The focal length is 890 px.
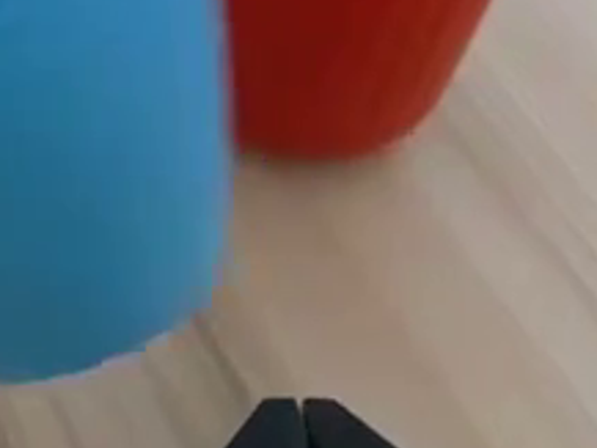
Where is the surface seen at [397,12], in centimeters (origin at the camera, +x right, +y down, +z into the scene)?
(2.2, -4.7, 20.5)

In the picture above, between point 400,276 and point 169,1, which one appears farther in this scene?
point 400,276

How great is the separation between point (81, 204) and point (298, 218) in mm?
130

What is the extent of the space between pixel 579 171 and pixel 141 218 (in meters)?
0.183

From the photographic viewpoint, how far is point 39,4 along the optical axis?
0.099 m

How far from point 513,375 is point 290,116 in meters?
0.087

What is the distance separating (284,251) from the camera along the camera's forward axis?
23.8 cm

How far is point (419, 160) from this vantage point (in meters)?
0.265

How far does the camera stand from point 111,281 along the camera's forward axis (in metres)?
0.127

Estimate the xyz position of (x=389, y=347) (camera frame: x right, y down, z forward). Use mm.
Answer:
(23, 32, 227)

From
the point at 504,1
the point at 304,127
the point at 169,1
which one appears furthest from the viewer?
the point at 504,1

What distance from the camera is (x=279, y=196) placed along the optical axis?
24.8 cm

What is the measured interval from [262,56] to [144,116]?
106mm

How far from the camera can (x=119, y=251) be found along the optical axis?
0.125m

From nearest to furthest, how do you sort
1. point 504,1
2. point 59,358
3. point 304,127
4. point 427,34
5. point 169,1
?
point 169,1, point 59,358, point 427,34, point 304,127, point 504,1

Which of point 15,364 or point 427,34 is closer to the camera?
point 15,364

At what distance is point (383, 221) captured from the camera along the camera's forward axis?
0.250m

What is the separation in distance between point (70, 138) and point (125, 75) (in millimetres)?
10

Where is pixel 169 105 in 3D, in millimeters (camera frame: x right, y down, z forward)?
(-17, -16, 119)

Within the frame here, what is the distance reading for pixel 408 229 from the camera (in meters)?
0.250

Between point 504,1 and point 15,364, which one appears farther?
point 504,1

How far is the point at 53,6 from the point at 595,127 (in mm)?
219

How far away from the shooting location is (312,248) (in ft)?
0.787
